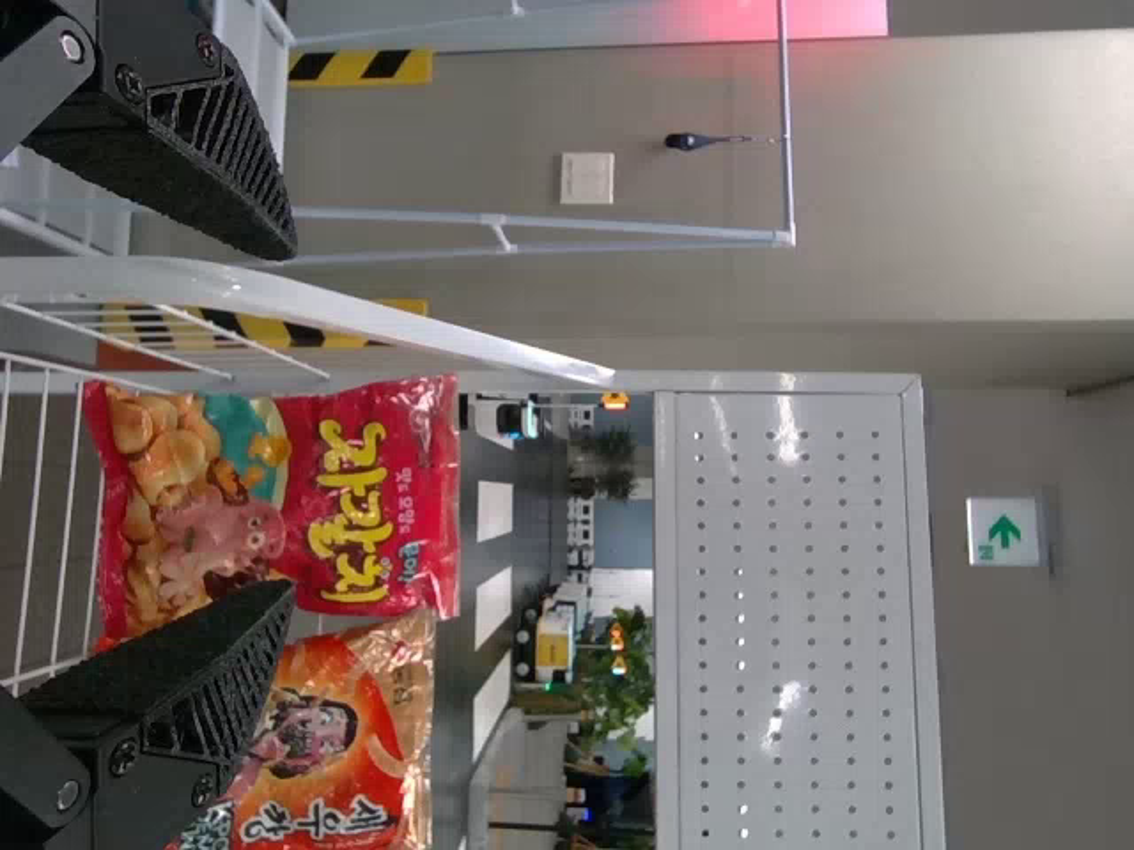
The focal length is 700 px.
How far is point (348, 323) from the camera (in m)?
0.319
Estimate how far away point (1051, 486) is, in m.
2.252
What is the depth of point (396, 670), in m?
0.470
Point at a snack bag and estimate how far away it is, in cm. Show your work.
Position in the image: (325, 491)
Edge pixels: (104, 511), (457, 487)
Apparent size = √((457 − 104)² + (511 − 487)²) = 354 px
Actual size ≈ 21.8 cm
Distance = focal length × actual size / apparent size = 700 × 21.8 / 354 = 43.1 cm
